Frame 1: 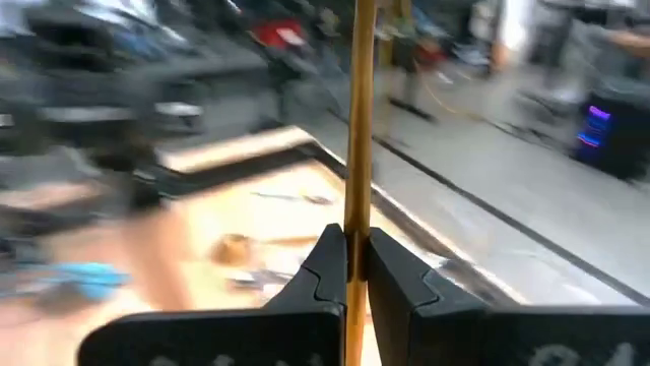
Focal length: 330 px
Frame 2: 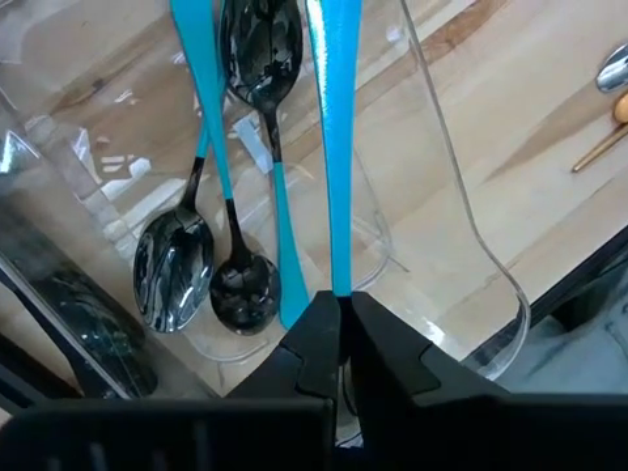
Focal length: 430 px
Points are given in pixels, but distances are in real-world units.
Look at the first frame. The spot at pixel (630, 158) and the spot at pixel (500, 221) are 1.19 m apart.
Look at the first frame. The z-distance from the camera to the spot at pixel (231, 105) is 3.28 m.
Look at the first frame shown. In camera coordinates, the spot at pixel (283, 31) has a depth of 2.35 m.
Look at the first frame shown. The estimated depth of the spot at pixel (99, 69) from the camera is 0.30 m.
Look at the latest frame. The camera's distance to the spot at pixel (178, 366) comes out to 0.26 m.
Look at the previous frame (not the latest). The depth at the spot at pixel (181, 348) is 0.03 m.
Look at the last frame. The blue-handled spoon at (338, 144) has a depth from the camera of 0.10 m.
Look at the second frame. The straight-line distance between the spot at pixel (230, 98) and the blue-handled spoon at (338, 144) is 0.15 m.
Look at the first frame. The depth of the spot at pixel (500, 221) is 1.94 m.
